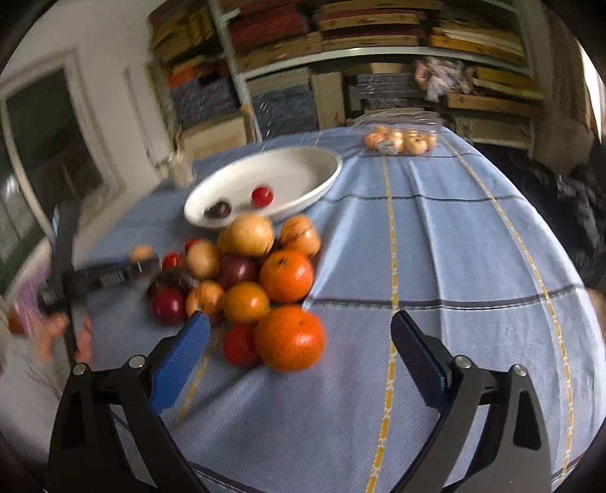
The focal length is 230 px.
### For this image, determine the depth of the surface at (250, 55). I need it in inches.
39.1

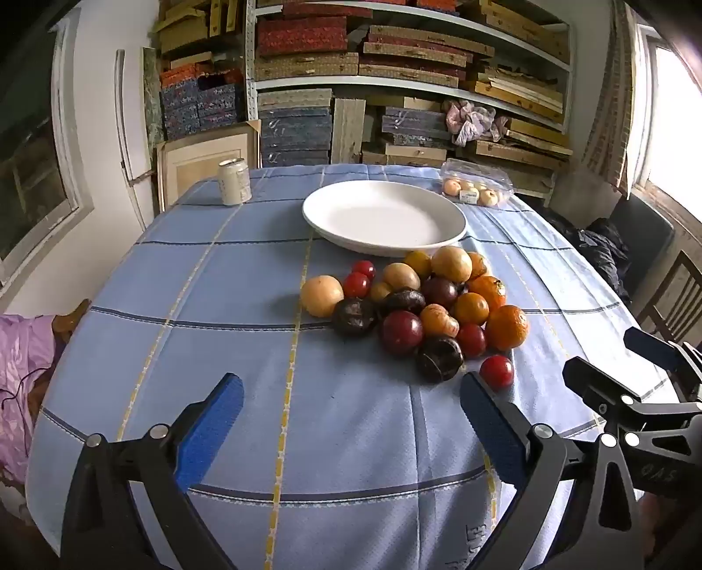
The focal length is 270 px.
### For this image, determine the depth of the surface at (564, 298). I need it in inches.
12.3

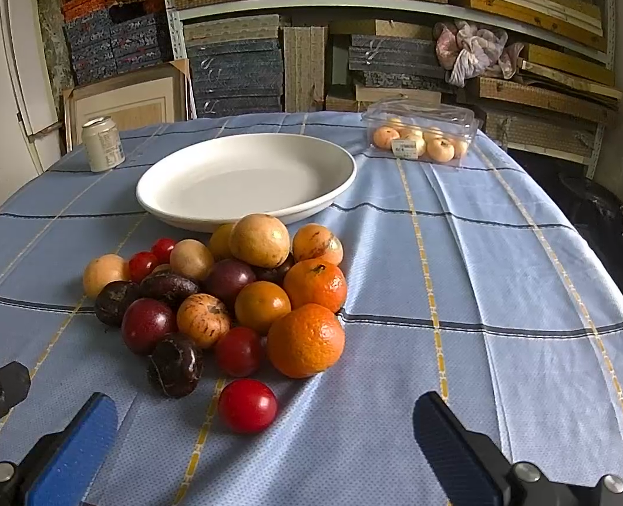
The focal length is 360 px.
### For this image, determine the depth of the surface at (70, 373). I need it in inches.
8.4

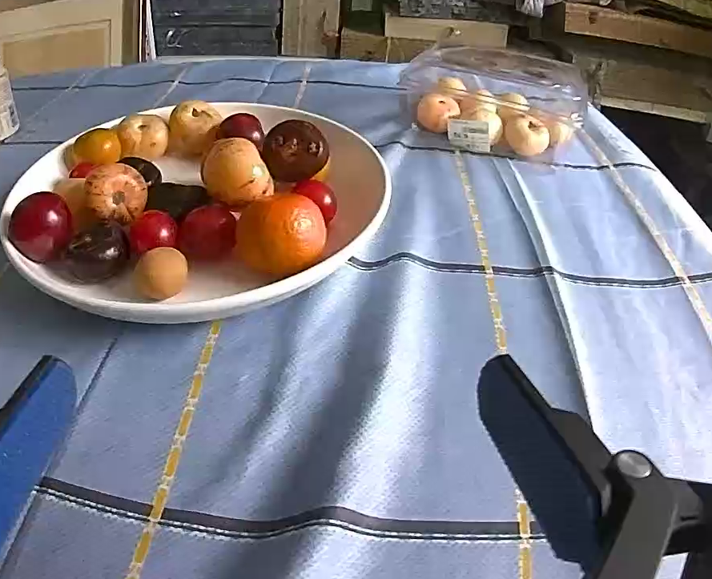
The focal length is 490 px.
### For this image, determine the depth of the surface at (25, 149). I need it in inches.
15.4

